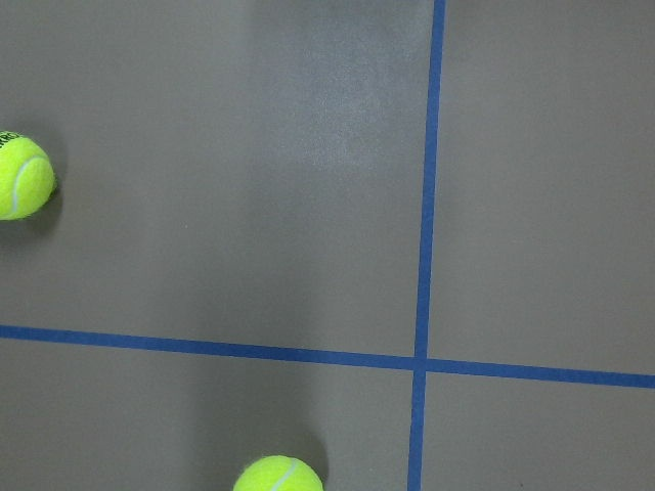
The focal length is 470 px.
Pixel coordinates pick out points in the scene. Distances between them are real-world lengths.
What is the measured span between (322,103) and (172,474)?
1.066ft

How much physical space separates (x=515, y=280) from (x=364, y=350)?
135 mm

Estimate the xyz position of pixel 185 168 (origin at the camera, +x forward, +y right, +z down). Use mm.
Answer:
(400, -120, -64)

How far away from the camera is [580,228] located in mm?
390

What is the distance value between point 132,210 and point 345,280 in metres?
0.188

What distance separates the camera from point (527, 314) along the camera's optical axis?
0.381 meters

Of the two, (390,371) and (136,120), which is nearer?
(390,371)

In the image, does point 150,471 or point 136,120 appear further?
point 136,120

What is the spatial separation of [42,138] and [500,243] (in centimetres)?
39.8

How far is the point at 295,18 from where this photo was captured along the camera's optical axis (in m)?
0.418

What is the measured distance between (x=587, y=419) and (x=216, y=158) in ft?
1.205

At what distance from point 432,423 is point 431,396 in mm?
21

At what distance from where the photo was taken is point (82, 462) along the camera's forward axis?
0.369 metres

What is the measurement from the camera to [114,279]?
38.9cm

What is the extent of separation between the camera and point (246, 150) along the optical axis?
40.2 centimetres

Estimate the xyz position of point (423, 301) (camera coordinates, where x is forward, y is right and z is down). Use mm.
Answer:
(384, 78, 47)

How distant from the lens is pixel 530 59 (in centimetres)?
41.0

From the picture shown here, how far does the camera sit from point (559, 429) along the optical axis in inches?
14.50

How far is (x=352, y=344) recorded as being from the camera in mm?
380

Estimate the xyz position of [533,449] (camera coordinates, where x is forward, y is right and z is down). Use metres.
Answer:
(0.366, 0.160, 0.160)
